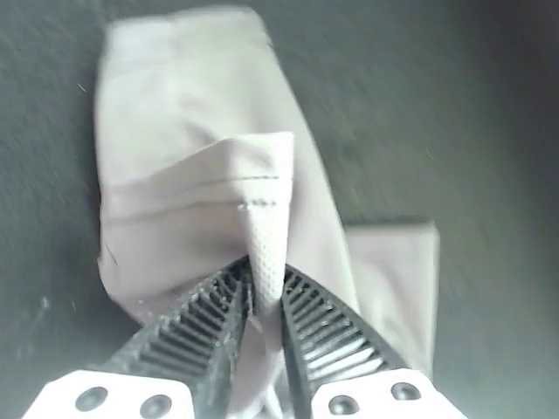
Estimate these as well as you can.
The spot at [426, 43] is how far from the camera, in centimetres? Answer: 27.5
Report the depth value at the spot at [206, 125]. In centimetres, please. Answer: 22.1
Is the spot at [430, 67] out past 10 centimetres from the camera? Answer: yes
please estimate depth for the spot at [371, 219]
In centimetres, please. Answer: 27.7
